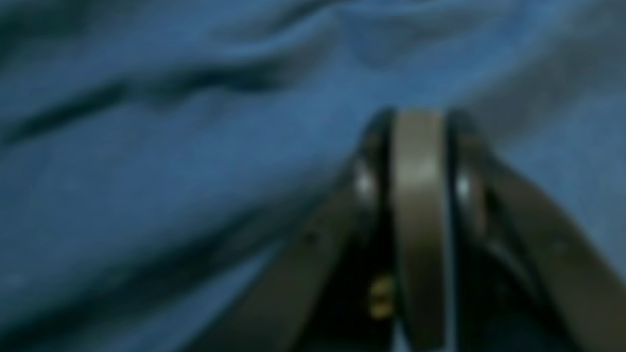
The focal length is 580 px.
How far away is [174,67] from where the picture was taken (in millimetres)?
184

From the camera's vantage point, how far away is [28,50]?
19.1cm

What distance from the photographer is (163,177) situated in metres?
0.181

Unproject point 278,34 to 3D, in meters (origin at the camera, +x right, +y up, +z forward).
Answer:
(-0.009, 0.042, 0.181)

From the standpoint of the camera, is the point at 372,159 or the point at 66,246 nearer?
the point at 372,159

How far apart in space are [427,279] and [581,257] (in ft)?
0.090

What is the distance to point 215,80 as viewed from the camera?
0.185 metres

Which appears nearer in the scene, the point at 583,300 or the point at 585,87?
the point at 583,300

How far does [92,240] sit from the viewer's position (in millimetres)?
180

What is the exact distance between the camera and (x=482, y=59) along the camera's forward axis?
0.536 ft

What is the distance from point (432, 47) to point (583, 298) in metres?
0.121

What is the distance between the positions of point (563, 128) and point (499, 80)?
27 millimetres

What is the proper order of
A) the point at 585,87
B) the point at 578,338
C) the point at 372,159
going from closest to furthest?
the point at 578,338, the point at 372,159, the point at 585,87

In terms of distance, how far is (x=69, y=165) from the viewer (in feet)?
0.618

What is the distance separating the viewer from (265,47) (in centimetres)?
18.0

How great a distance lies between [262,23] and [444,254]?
114mm

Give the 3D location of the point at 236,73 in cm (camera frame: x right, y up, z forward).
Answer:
(-2.1, 3.0, 18.4)

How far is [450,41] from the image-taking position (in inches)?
6.74

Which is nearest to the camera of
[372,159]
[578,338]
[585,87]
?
[578,338]

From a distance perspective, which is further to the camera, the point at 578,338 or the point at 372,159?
the point at 372,159

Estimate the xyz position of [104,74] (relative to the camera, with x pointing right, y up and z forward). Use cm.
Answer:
(-5.8, 2.9, 18.7)

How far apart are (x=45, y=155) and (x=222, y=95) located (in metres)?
0.053
